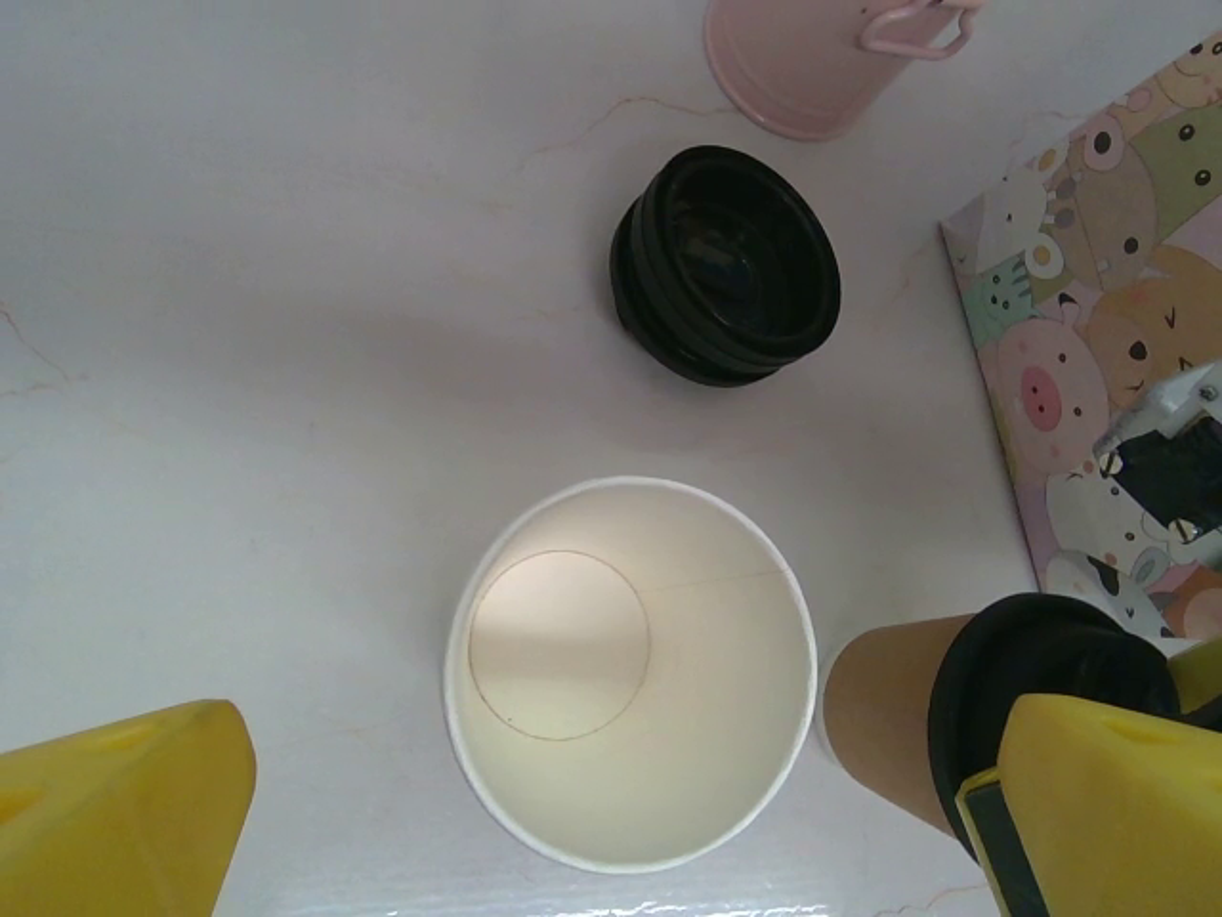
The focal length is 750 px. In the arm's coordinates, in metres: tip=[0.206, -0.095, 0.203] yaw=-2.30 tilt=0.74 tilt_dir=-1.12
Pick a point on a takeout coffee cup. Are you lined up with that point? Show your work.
Takeout coffee cup: pixel (627, 669)
Spot straight below the gripper: (466, 672)
Offset right in the picture ≈ 0.054 m
Offset up in the picture ≈ -0.001 m
Picture right, in the arm's axes = (cos(yaw), sin(yaw)) = (cos(-2.30), sin(-2.30)) = (-0.666, -0.746)
Picture up, in the arm's axes = (-sin(yaw), cos(yaw)) = (0.746, -0.666)
Move = offset right × picture right + offset up × picture up = 0.054 × (-0.666, -0.746) + (-0.001) × (0.746, -0.666) = (-0.037, -0.040) m
Target = tip + move = (0.206, -0.095) + (-0.037, -0.040) = (0.169, -0.135) m
Distance to move = √((-0.037)² + (-0.040)²) = 0.054 m
Lined up (within 0.02 m)? 0.054 ≥ 0.02, so no
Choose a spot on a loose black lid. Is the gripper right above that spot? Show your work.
Loose black lid: pixel (726, 264)
Spot straight below the gripper: (466, 672)
Offset right in the picture ≈ 0.099 m
Offset up in the picture ≈ 0.154 m
Picture right, in the arm's axes = (cos(yaw), sin(yaw)) = (cos(-2.30), sin(-2.30)) = (-0.666, -0.746)
Picture up, in the arm's axes = (-sin(yaw), cos(yaw)) = (0.746, -0.666)
Move = offset right × picture right + offset up × picture up = 0.099 × (-0.666, -0.746) + 0.154 × (0.746, -0.666) = (0.049, -0.176) m
Target = tip + move = (0.206, -0.095) + (0.049, -0.176) = (0.255, -0.271) m
Distance to move = √(0.049² + (-0.176)²) = 0.183 m
Lined up (within 0.02 m)? 0.183 ≥ 0.02, so no
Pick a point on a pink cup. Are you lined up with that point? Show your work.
Pink cup: pixel (812, 58)
Spot straight below the gripper: (466, 672)
Offset right in the picture ≈ 0.134 m
Offset up in the picture ≈ 0.243 m
Picture right, in the arm's axes = (cos(yaw), sin(yaw)) = (cos(-2.30), sin(-2.30)) = (-0.666, -0.746)
Picture up, in the arm's axes = (-sin(yaw), cos(yaw)) = (0.746, -0.666)
Move = offset right × picture right + offset up × picture up = 0.134 × (-0.666, -0.746) + 0.243 × (0.746, -0.666) = (0.092, -0.262) m
Target = tip + move = (0.206, -0.095) + (0.092, -0.262) = (0.298, -0.357) m
Distance to move = √(0.092² + (-0.262)²) = 0.278 m
Lined up (within 0.02 m)? 0.278 ≥ 0.02, so no
